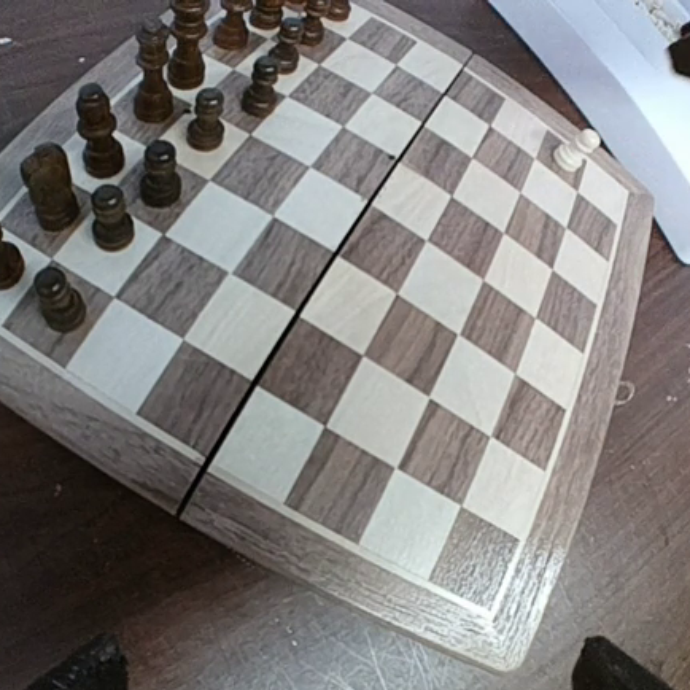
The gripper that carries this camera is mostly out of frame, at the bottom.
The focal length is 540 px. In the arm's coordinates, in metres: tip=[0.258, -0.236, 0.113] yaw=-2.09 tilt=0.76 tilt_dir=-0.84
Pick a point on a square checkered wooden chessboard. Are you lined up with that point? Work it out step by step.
Square checkered wooden chessboard: at (404, 422)
Spot straight below the gripper: (272, 612)
Error right in the image ≈ 0.042 m
Error up in the image ≈ 0.071 m
Image right, in the arm's axes = (cos(yaw), sin(yaw)) = (cos(-2.09), sin(-2.09)) = (-0.496, -0.868)
Image up, in the arm's axes = (-sin(yaw), cos(yaw)) = (0.868, -0.496)
Move = error right · image right + error up · image up = 0.042 · (-0.496, -0.868) + 0.071 · (0.868, -0.496) = (0.041, -0.072) m
New position = tip + move = (0.258, -0.236) + (0.041, -0.072) = (0.299, -0.308) m
Distance to move = √(0.041² + (-0.072)²) = 0.083 m
Lined up (within 0.02 m)? 0.083 ≥ 0.02, so no
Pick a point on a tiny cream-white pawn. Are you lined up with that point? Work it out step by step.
Tiny cream-white pawn: at (571, 155)
Spot straight below the gripper: (272, 612)
Error right in the image ≈ 0.141 m
Error up in the image ≈ 0.222 m
Image right, in the arm's axes = (cos(yaw), sin(yaw)) = (cos(-2.09), sin(-2.09)) = (-0.496, -0.868)
Image up, in the arm's axes = (-sin(yaw), cos(yaw)) = (0.868, -0.496)
Move = error right · image right + error up · image up = 0.141 · (-0.496, -0.868) + 0.222 · (0.868, -0.496) = (0.123, -0.232) m
New position = tip + move = (0.258, -0.236) + (0.123, -0.232) = (0.381, -0.468) m
Distance to move = √(0.123² + (-0.232)²) = 0.263 m
Lined up (within 0.02 m)? 0.263 ≥ 0.02, so no
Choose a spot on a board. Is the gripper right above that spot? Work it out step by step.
Board: at (348, 356)
Spot straight below the gripper: (272, 612)
Error right in the image ≈ 0.020 m
Error up in the image ≈ 0.093 m
Image right, in the arm's axes = (cos(yaw), sin(yaw)) = (cos(-2.09), sin(-2.09)) = (-0.496, -0.868)
Image up, in the arm's axes = (-sin(yaw), cos(yaw)) = (0.868, -0.496)
Move = error right · image right + error up · image up = 0.020 · (-0.496, -0.868) + 0.093 · (0.868, -0.496) = (0.071, -0.063) m
New position = tip + move = (0.258, -0.236) + (0.071, -0.063) = (0.329, -0.299) m
Distance to move = √(0.071² + (-0.063)²) = 0.095 m
Lined up (within 0.02 m)? 0.095 ≥ 0.02, so no
